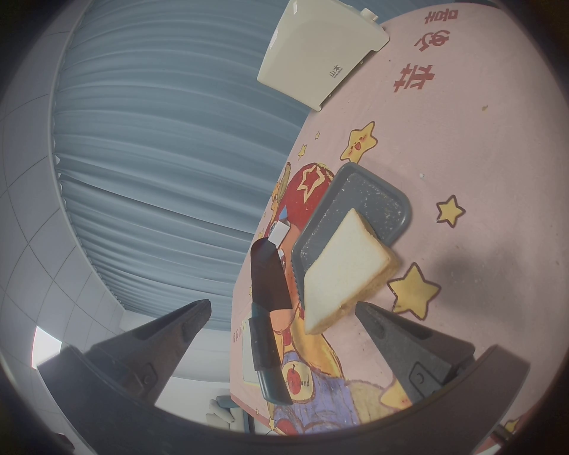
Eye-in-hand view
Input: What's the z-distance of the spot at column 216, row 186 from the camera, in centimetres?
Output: About 96.1 centimetres from the camera.
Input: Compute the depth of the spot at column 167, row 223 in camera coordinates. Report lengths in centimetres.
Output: About 104.3 centimetres from the camera.
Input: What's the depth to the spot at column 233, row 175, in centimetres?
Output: Looks like 92.2 centimetres.
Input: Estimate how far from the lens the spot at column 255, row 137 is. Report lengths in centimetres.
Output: Close to 79.1 centimetres.
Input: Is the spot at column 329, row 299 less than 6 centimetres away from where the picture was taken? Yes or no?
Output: No
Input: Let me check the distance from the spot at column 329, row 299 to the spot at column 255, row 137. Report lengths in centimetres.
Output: It comes to 90.9 centimetres.
